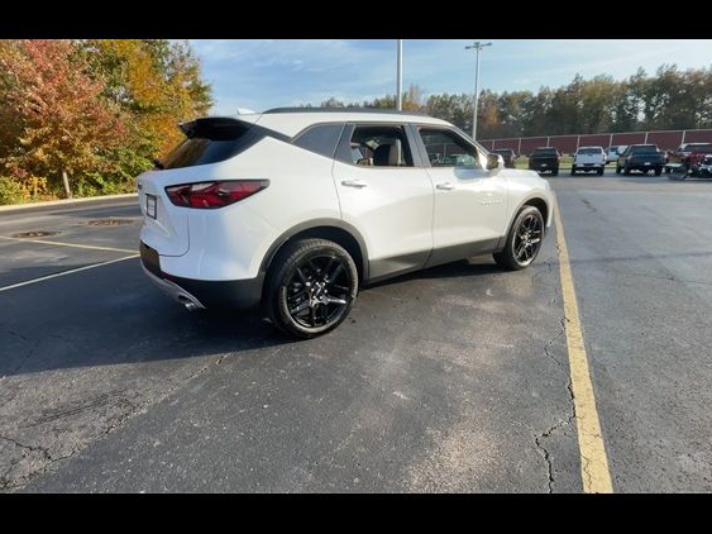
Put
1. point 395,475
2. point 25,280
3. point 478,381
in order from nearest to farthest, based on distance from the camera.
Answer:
point 395,475 < point 478,381 < point 25,280

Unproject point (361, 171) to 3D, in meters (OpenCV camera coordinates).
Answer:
(0.04, -0.82, 3.52)

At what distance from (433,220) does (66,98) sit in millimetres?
17097

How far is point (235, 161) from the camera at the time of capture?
289 centimetres

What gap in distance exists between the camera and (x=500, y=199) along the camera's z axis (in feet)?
15.5

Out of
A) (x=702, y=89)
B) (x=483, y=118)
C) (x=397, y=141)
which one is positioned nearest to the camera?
(x=397, y=141)

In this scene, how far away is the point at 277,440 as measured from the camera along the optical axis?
88.6 inches

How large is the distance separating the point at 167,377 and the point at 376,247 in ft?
6.46

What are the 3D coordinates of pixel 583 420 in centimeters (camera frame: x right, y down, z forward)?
(132, 89, 242)

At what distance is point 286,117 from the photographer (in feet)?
10.7

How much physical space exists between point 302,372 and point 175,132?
75.2 ft

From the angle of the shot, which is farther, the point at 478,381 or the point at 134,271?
the point at 134,271

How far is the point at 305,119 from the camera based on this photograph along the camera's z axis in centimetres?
333

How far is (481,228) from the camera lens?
4.58 metres

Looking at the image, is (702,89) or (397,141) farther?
(702,89)

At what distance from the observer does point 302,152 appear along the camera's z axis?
321 centimetres

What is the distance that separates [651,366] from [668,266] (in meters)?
3.28

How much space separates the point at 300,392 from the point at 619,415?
1.94 meters

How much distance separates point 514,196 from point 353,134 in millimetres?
2291

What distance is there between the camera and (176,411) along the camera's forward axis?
8.21 ft

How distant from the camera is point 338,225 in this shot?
11.0ft

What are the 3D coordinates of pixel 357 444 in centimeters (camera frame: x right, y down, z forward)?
(1, 97, 222)

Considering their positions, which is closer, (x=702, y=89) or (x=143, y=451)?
(x=143, y=451)
